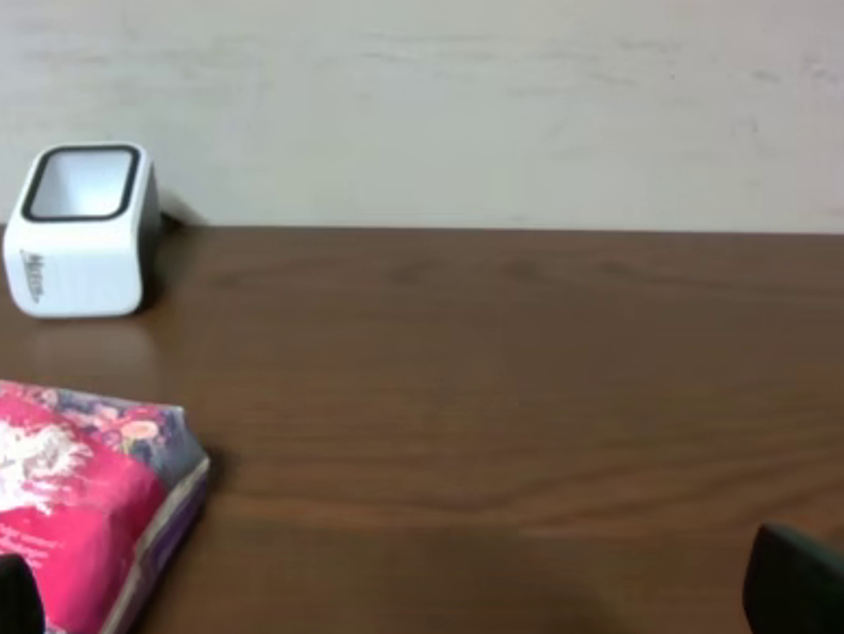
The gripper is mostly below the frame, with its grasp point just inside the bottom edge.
(1) If the end effector travels 290 mm straight along where it's pointed, does it stop short of the purple-pink pouch? Write 1 for yes and 0 for no.
Solution: 0
(2) Where does the purple-pink pouch sit laterally compared with the fingertips? No need to be exact.
Solution: 122 mm left
